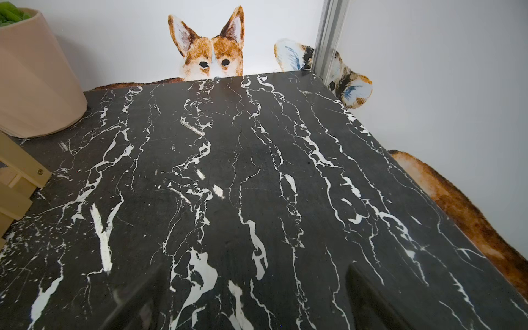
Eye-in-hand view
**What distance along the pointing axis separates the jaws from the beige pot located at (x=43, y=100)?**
19.2cm

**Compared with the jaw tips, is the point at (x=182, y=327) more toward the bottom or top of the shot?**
bottom

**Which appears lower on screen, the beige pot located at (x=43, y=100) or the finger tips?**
the finger tips

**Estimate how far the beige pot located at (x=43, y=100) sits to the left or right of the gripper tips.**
28.6cm to the left

